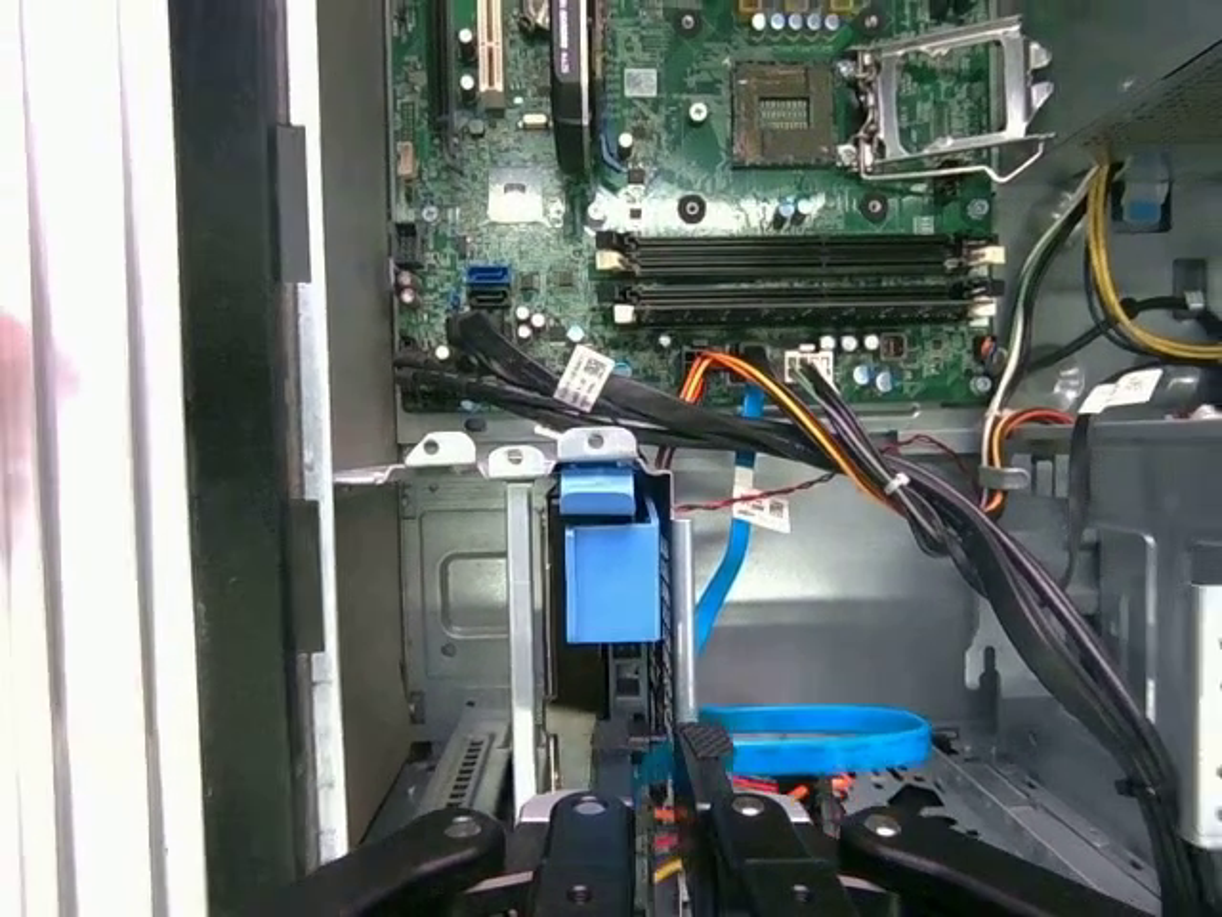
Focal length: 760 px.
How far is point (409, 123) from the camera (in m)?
0.299
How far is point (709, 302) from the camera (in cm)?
29.4
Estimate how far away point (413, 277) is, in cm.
29.6
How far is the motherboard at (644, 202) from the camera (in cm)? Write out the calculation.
Physical size ~ 24.2 cm
Opposite edges: (392, 202), (991, 202)
Size in pixels = 991 - 392 = 599 px
Distance from the camera = focal length * physical size / size in pixels = 760 * 24.2 / 599 = 30.7 cm
